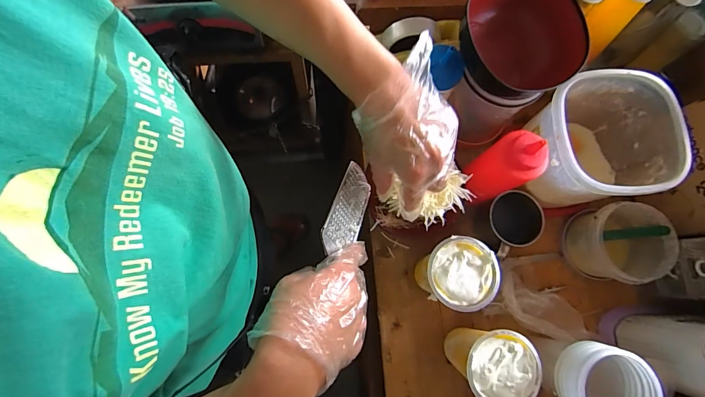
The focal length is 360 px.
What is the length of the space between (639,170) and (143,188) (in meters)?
0.63

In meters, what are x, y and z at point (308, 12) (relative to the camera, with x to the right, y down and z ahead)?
(-0.037, -0.157, 0.307)

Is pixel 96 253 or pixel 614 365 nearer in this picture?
pixel 96 253

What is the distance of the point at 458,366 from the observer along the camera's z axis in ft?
1.85

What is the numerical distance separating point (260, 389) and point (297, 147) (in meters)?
1.26

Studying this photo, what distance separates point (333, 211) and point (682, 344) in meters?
0.49

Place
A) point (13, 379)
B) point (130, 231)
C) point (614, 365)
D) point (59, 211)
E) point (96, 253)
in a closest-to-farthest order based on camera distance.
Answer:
1. point (13, 379)
2. point (59, 211)
3. point (96, 253)
4. point (130, 231)
5. point (614, 365)

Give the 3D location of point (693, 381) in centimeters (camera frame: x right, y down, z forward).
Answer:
(42.5, 22.8, 45.3)

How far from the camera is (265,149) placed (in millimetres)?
1495

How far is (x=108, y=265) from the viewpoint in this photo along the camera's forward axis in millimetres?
242

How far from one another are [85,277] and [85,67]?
0.399 feet

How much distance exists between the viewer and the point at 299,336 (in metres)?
0.26

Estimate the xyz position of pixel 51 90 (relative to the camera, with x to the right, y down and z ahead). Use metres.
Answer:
(-0.161, -0.058, 0.195)

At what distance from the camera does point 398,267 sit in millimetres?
595

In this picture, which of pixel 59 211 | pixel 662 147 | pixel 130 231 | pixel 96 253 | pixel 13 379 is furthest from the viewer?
pixel 662 147

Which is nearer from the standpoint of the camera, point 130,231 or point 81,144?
point 81,144

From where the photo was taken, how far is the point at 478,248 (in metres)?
0.47

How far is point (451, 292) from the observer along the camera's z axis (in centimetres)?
45.5

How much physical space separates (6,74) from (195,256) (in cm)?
18.4

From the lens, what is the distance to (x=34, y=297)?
172 millimetres

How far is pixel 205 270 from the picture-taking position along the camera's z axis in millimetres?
326

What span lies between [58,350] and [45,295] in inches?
1.20
